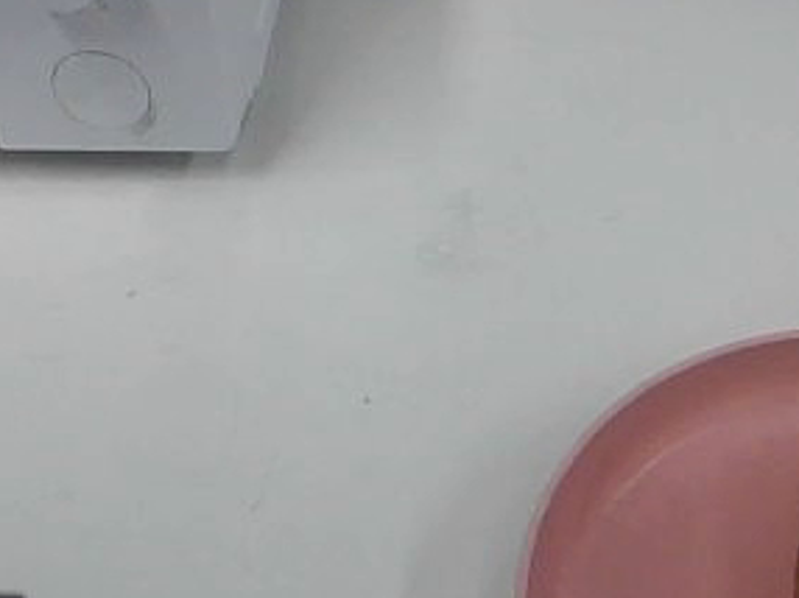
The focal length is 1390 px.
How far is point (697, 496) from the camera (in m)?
0.426
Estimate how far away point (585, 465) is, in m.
0.420
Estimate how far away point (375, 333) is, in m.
0.482
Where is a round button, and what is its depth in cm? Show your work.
Position in the image: (99, 88)
Endpoints: (54, 89), (149, 89)
Size in pixels = 149 - 54 = 95 px
True size ≈ 3.4 cm
Distance = focal length × true size / size in pixels = 1390 × 3.4 / 95 = 49.7 cm
